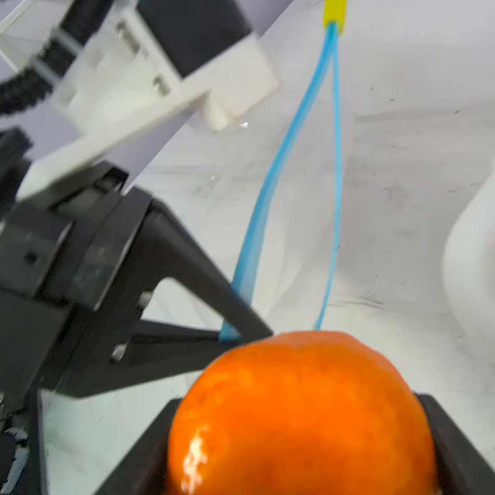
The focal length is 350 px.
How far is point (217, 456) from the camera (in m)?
0.063
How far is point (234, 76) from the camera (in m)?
0.123
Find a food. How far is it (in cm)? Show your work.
Location: (301, 448)
Opposite edges: (170, 433), (430, 433)
Size in pixels = 430 - 170 = 260 px
Actual size ≈ 5.1 cm
Distance = focal length × actual size / size in pixels = 350 × 5.1 / 260 = 6.9 cm
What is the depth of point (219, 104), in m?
0.123
